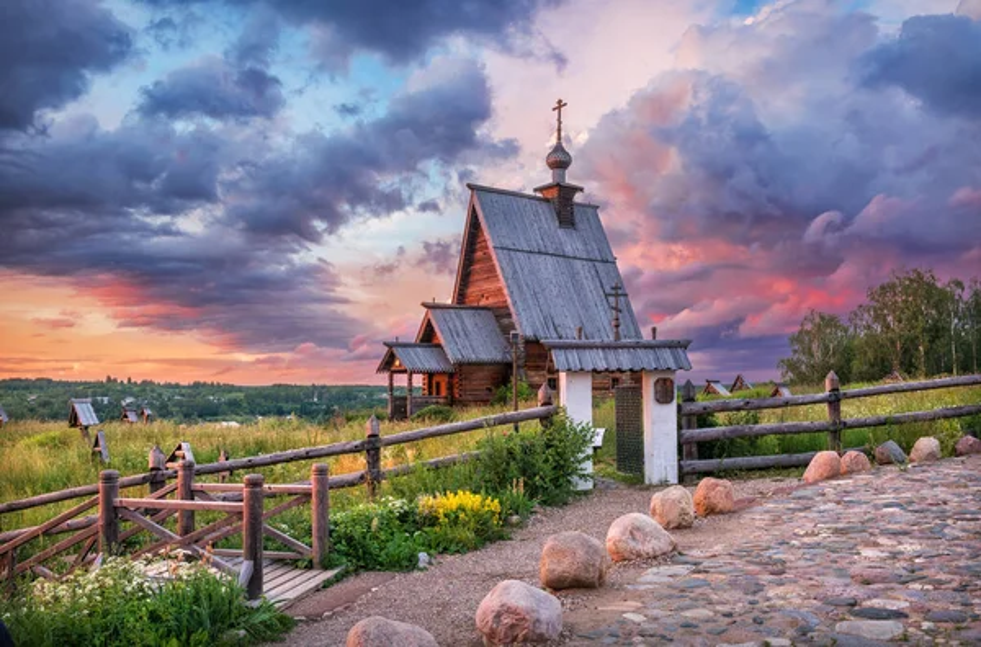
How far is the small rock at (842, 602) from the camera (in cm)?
646.9
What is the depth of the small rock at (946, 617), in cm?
599.0
